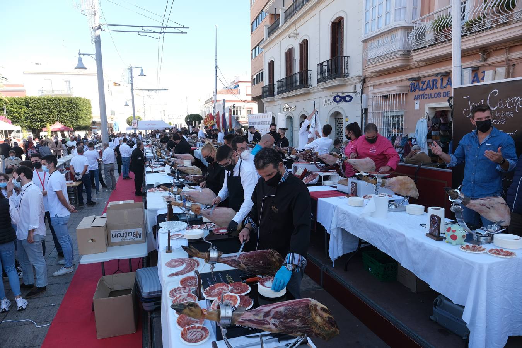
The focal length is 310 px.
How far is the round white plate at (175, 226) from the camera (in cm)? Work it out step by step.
Endpoints: (159, 226), (187, 225)
Physical span ≈ 32.0 cm
Span in pixels = √((187 − 159)² + (226 − 225)²) = 28 px
Depth = focal length × physical span / span in pixels = 310 × 32.0 / 28 = 354.3 cm
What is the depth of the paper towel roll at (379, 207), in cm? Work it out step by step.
Endpoints: (380, 194), (380, 217)
Physical span ≈ 26.0 cm
Span in pixels = 217 − 194 = 23 px
Depth = focal length × physical span / span in pixels = 310 × 26.0 / 23 = 350.4 cm
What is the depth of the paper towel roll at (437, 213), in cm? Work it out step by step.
Endpoints: (441, 207), (441, 233)
Physical span ≈ 23.2 cm
Span in pixels = 233 − 207 = 26 px
Depth = focal length × physical span / span in pixels = 310 × 23.2 / 26 = 276.6 cm
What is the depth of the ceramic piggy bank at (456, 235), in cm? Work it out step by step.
Endpoints: (444, 234), (466, 234)
Physical span ≈ 17.8 cm
Span in pixels = 466 − 444 = 22 px
Depth = focal length × physical span / span in pixels = 310 × 17.8 / 22 = 250.8 cm
